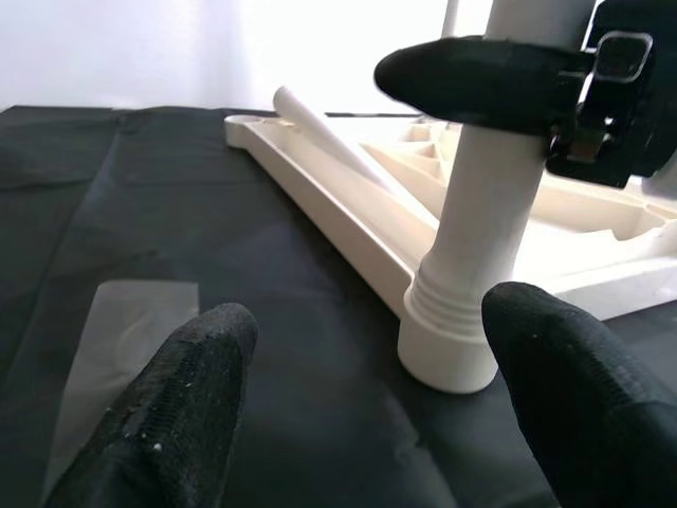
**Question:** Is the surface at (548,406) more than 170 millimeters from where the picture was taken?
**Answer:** No.

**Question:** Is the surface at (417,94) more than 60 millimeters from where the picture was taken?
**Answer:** Yes.

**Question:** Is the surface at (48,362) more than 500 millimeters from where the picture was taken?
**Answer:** No.

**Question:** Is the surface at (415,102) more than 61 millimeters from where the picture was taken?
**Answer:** Yes.

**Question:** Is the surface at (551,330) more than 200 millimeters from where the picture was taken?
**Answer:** No.

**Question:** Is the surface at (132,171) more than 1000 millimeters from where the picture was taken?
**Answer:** No.

